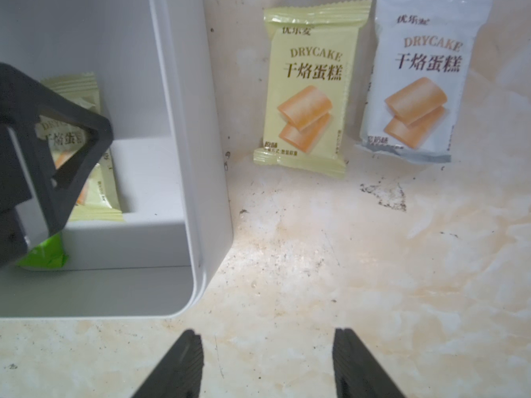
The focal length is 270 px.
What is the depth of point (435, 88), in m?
0.135
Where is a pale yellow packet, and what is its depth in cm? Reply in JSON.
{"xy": [312, 34], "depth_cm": 13.8}
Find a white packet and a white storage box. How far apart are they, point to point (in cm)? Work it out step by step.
White packet: pixel (431, 14), depth ≈ 13.2 cm
White storage box: pixel (38, 1), depth ≈ 16.3 cm
Gap in the image plane ≈ 22.3 cm
Depth gap = 16.3 − 13.2 = 3.1 cm
Distance = √(gap in the image plane² + depth gap²) = √(22.3² + 3.1²) = 22.5 cm
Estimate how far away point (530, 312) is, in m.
0.165
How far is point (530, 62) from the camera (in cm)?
14.0
